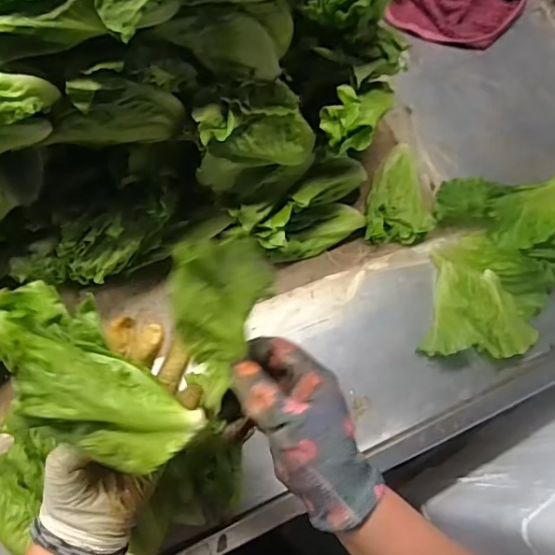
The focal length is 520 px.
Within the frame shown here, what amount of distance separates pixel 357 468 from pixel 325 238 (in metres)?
0.287

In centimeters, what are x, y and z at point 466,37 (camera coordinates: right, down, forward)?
(20.8, -27.2, 69.3)

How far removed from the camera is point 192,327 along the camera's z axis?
31.4cm

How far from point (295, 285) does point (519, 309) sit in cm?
22.7

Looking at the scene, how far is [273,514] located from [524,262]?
34.8 cm

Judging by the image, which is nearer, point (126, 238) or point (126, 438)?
point (126, 438)

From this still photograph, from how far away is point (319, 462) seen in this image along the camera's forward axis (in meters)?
0.308

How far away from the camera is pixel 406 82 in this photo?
676mm

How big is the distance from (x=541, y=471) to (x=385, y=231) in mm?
269

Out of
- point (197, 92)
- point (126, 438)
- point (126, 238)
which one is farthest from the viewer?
point (126, 238)

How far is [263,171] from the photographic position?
1.611ft

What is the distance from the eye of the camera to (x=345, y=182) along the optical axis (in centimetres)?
55.8

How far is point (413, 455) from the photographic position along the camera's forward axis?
0.489 m

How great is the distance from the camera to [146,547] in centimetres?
39.9

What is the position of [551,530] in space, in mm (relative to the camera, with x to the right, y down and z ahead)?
(194, 188, 400)

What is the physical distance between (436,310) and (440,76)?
0.292 meters

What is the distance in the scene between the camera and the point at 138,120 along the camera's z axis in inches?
15.39

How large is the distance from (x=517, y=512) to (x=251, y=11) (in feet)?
1.453

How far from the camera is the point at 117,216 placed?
0.447 m

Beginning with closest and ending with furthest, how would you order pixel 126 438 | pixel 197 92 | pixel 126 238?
1. pixel 126 438
2. pixel 197 92
3. pixel 126 238

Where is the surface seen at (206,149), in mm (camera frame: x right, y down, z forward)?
(-61, -98, 418)

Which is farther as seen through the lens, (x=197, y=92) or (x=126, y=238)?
(x=126, y=238)
